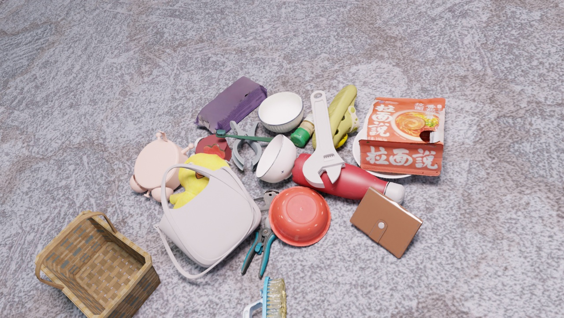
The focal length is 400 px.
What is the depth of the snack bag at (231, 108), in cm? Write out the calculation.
Opposite edges: (205, 127), (258, 83)
True size across the view: about 18.9 cm
Apparent size = sqrt((258 - 205)^2 + (127 - 83)^2) = 69 px
Distance = focal length * true size / apparent size = 400 * 18.9 / 69 = 109.6 cm
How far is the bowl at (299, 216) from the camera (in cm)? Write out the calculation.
Opposite edges: (268, 216), (330, 216)
True size across the view: about 12.8 cm
Apparent size = 330 - 268 = 62 px
Distance = focal length * true size / apparent size = 400 * 12.8 / 62 = 82.6 cm
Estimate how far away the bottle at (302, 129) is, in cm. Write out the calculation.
Opposite edges: (312, 113), (290, 140)
True size across the view: about 8.5 cm
Apparent size = sqrt((312 - 290)^2 + (140 - 113)^2) = 35 px
Distance = focal length * true size / apparent size = 400 * 8.5 / 35 = 97.1 cm
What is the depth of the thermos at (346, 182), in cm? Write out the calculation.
Opposite edges: (293, 167), (404, 195)
True size across the view: about 24.3 cm
Apparent size = sqrt((404 - 293)^2 + (195 - 167)^2) = 114 px
Distance = focal length * true size / apparent size = 400 * 24.3 / 114 = 85.3 cm
